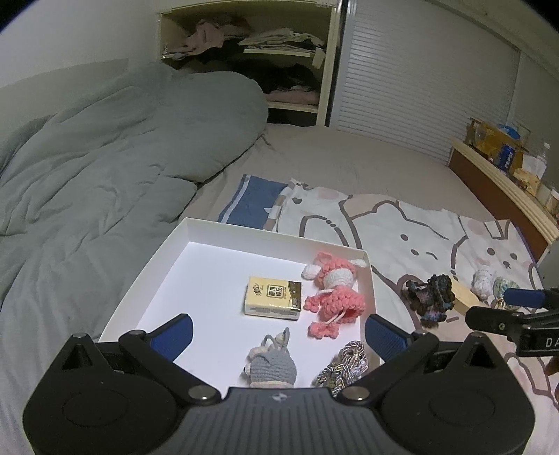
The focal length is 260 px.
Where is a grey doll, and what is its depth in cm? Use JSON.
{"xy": [272, 364], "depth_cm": 24.5}
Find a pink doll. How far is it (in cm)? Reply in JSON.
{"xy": [333, 289], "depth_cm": 34.9}
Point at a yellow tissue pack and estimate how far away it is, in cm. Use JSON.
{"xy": [273, 296], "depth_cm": 33.7}
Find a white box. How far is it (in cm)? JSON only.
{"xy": [167, 256], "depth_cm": 37.7}
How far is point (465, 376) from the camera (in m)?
0.056
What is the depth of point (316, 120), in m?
1.047
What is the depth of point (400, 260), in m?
0.451
